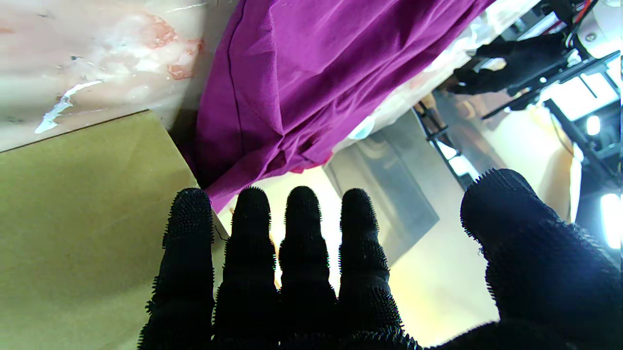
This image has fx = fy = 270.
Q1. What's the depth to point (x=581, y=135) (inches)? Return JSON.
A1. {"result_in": 41.8}

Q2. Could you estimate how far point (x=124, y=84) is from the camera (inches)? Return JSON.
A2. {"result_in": 5.4}

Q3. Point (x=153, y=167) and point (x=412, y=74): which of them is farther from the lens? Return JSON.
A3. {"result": "point (x=412, y=74)"}

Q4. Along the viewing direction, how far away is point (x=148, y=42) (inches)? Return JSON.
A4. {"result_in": 4.9}

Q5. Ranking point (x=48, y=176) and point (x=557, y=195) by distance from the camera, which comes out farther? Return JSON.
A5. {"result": "point (x=557, y=195)"}

